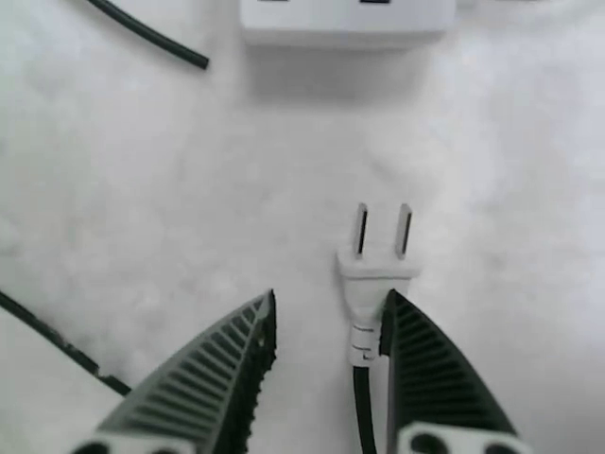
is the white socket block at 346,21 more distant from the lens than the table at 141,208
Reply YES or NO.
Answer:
NO
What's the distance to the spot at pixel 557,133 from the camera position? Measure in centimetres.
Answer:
12.3 centimetres
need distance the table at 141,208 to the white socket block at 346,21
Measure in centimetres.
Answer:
8.0 centimetres
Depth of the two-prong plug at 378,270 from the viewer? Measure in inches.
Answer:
5.2 inches
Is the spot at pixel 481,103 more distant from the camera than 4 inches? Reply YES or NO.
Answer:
YES
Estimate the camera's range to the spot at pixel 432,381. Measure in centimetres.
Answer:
8.9 centimetres
